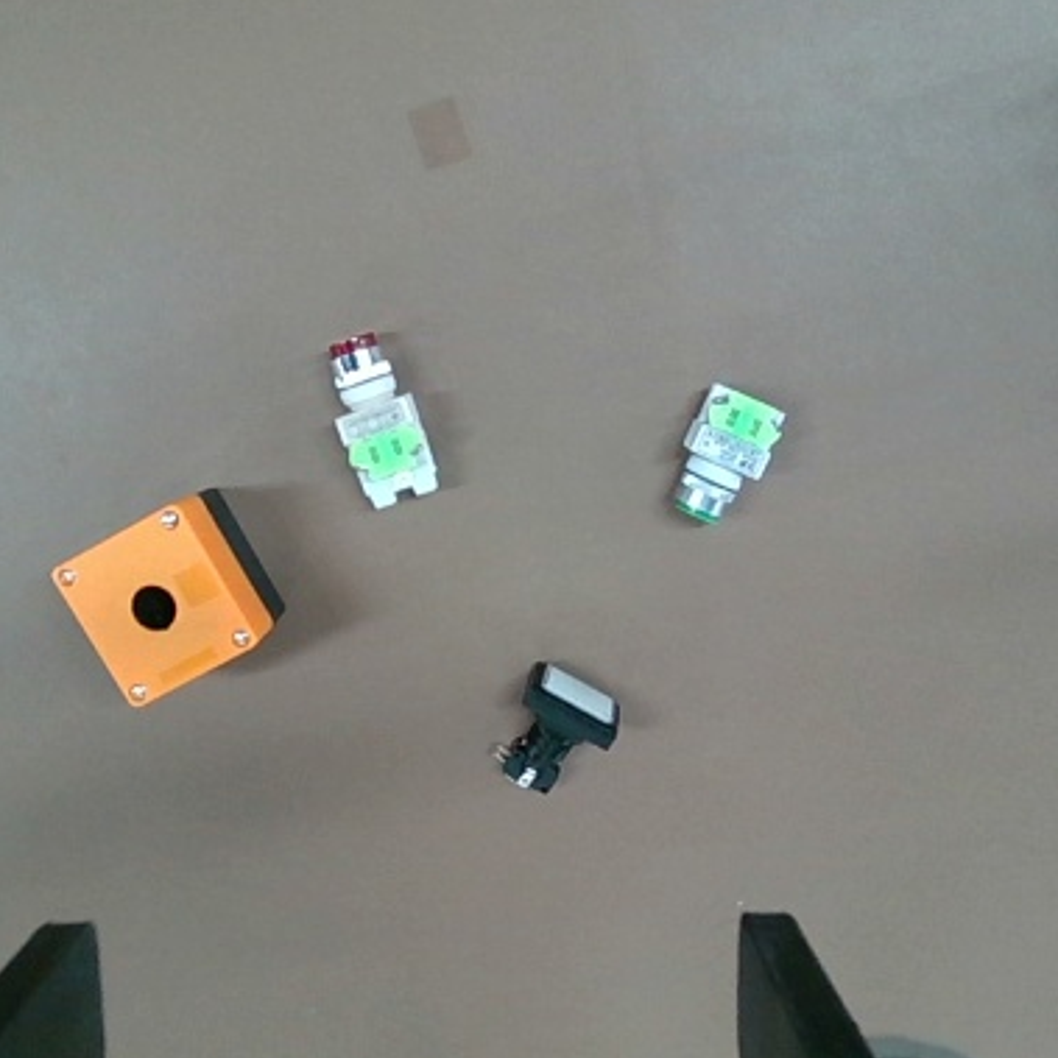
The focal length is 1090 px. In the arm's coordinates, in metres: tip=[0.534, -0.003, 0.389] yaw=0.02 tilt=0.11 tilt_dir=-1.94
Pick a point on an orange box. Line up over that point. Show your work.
Orange box: pixel (171, 598)
Spot straight below the gripper: (507, 507)
Offset right in the picture ≈ -0.158 m
Offset up in the picture ≈ -0.032 m
Picture right, in the arm's axes = (cos(yaw), sin(yaw)) = (cos(0.02), sin(0.02)) = (1.000, 0.020)
Picture up, in the arm's axes = (-sin(yaw), cos(yaw)) = (-0.020, 1.000)
Move = offset right × picture right + offset up × picture up = -0.158 × (1.000, 0.020) + (-0.032) × (-0.020, 1.000) = (-0.157, -0.035) m
New position = tip + move = (0.534, -0.003) + (-0.157, -0.035) = (0.377, -0.038) m
Length of the move = √((-0.157)² + (-0.035)²) = 0.161 m
Lined up to begin with (within 0.02 m)? 0.161 ≥ 0.02, so no
